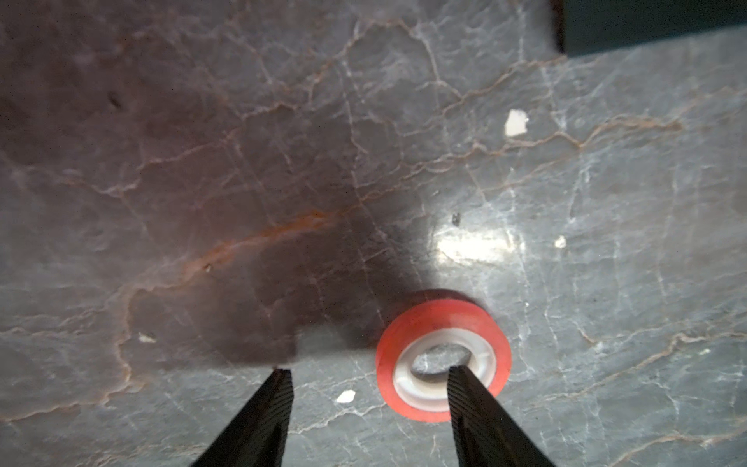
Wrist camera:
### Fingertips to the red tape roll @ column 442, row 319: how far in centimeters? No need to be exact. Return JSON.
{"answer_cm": 3}

